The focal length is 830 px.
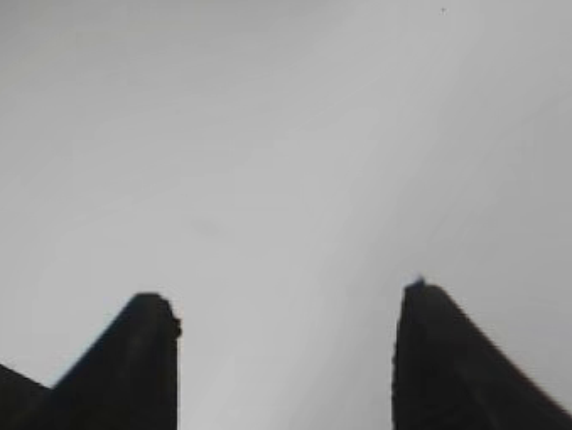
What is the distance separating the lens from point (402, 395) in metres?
0.114

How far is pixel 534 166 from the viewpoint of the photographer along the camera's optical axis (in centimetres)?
37.4

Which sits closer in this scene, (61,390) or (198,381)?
(61,390)

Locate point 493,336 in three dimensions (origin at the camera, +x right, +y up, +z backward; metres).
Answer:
(0.088, -0.051, -0.351)

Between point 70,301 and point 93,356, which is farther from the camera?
point 70,301

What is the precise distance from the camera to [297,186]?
37.6cm

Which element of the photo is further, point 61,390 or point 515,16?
point 515,16

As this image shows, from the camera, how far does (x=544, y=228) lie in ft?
1.197

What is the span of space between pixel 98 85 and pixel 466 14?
0.595 ft

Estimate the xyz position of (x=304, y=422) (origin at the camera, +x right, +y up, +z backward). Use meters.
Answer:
(0.008, -0.085, -0.344)

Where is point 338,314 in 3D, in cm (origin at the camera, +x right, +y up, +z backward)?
(2.3, -4.3, -35.7)

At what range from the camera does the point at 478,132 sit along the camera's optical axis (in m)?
0.381

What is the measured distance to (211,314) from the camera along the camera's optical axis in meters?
0.360

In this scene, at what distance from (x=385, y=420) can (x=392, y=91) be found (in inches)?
5.91

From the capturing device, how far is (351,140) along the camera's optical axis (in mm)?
382

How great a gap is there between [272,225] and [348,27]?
10.7cm

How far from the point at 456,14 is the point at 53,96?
19.9 cm

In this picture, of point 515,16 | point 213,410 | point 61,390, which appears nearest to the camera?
point 61,390

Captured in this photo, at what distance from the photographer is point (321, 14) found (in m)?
0.404

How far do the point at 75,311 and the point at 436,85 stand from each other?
194 millimetres

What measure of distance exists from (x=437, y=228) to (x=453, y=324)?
0.873ft

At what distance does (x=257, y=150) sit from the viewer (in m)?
0.383

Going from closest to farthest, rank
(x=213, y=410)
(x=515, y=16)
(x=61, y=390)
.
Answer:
(x=61, y=390) → (x=213, y=410) → (x=515, y=16)
